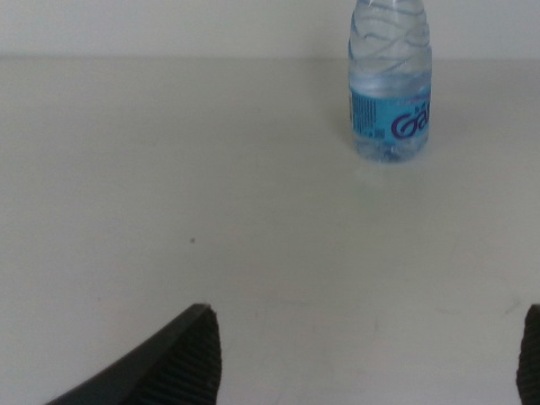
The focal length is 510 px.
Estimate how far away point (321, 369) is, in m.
0.270
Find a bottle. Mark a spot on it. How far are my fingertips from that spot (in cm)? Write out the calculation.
Where the fingertips would meet: pixel (372, 337), depth ≈ 11.9 cm
Bottle: pixel (389, 83), depth ≈ 39.1 cm
Ahead = object depth - fingertip depth = 39.1 - 11.9 = 27.2 cm
Right of the fingertips ≈ 2.8 cm
Down from the fingertips ≈ -12.2 cm
Straight-line distance = sqrt(ahead^2 + right^2 + down^2) = sqrt(27.2^2 + 2.8^2 + (-12.2)^2) = 29.9 cm
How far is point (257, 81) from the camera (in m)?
0.575
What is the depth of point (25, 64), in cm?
64.8
